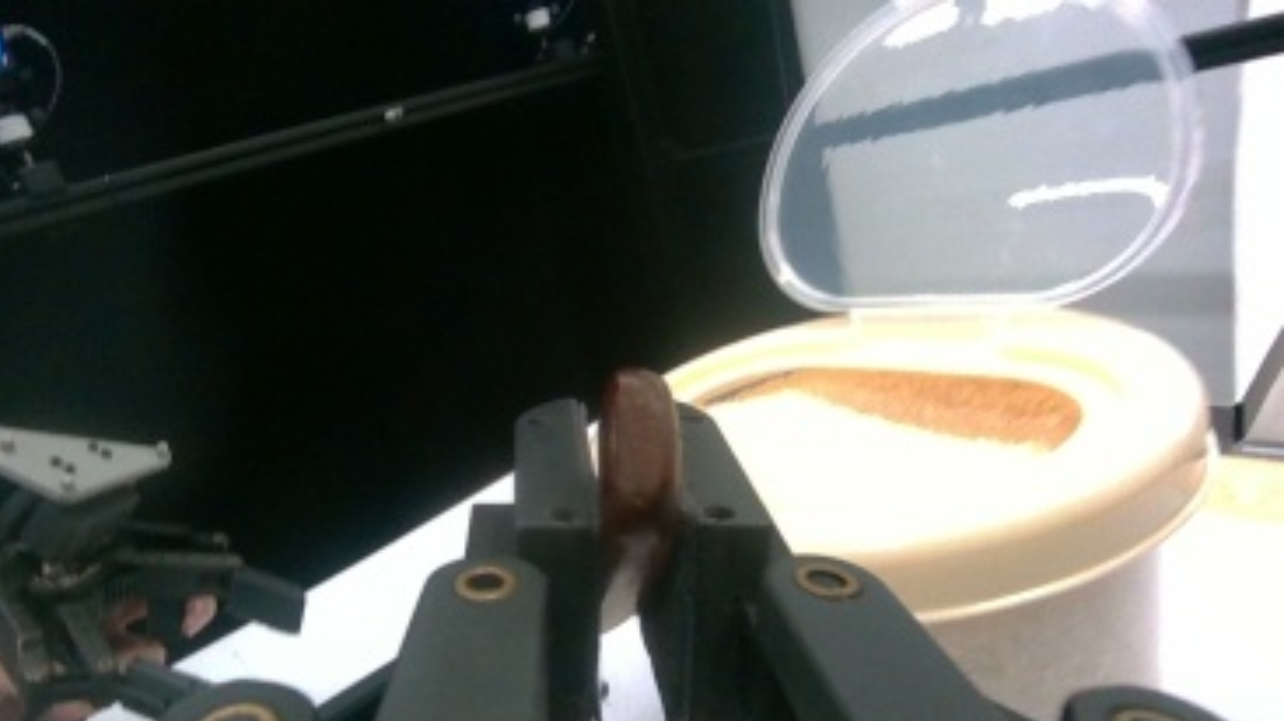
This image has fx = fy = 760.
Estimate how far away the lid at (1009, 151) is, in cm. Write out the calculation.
Real span ≈ 16.0 cm
Edge pixels: (772, 158), (1199, 147)
Apparent span = √((1199 − 772)² + (158 − 147)²) = 427 px
Distance from the camera = focal length × real span / apparent span = 760 × 16.0 / 427 = 28.5 cm
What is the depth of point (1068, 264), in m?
0.26
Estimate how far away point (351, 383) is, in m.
1.29
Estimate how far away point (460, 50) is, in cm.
132.9
